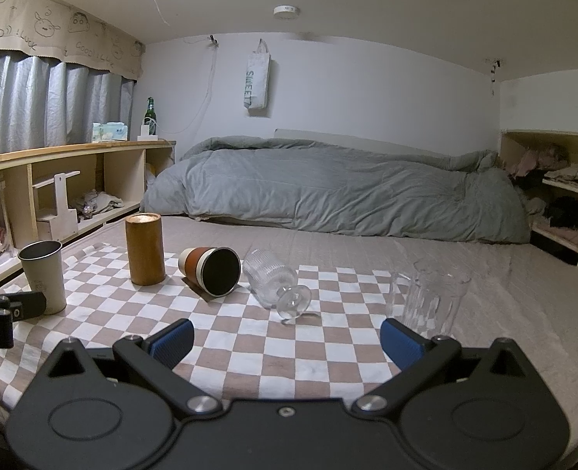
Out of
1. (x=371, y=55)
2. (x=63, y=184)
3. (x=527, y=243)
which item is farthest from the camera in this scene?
(x=371, y=55)

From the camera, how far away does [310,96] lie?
140.3cm

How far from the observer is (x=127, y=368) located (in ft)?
0.229

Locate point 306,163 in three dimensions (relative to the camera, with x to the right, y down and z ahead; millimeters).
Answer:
(80, -323, 1285)

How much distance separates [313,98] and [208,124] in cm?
58.0

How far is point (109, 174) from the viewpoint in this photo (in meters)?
1.199

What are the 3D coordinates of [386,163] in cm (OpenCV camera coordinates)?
(47.7, -35.1, 133.7)

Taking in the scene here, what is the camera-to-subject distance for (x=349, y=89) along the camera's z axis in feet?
4.523

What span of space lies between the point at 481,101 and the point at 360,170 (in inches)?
38.24

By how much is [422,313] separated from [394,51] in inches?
60.64

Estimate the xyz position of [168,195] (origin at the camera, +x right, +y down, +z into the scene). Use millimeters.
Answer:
(-497, -169, 1120)

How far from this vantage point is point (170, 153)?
1499 millimetres

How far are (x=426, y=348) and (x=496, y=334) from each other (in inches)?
23.35

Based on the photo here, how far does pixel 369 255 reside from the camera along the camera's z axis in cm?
93.4

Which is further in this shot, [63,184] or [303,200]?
[303,200]

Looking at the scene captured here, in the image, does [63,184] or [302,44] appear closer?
[63,184]

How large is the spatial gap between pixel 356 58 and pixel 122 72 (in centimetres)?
127.1

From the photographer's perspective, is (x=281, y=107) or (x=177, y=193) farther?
(x=281, y=107)

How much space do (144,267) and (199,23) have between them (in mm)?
1360

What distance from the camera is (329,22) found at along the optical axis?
1.133 metres

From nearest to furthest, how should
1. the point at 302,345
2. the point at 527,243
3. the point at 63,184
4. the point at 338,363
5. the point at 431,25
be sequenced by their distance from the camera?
the point at 338,363 < the point at 302,345 < the point at 63,184 < the point at 431,25 < the point at 527,243

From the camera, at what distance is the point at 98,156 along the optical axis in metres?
1.139

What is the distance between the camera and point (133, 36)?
1174 millimetres
